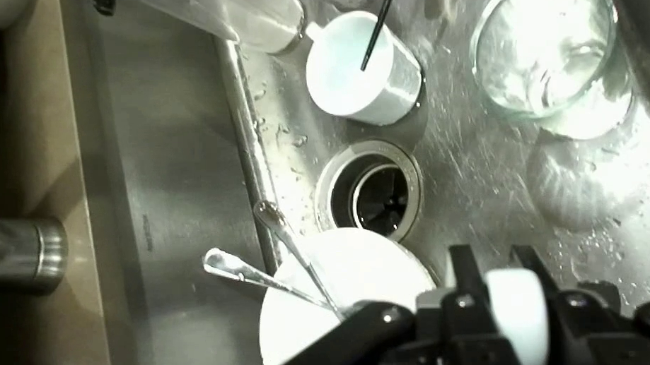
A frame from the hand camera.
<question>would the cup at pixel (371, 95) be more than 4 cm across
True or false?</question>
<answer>true</answer>
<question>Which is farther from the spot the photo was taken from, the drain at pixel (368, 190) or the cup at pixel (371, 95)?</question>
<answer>the drain</answer>
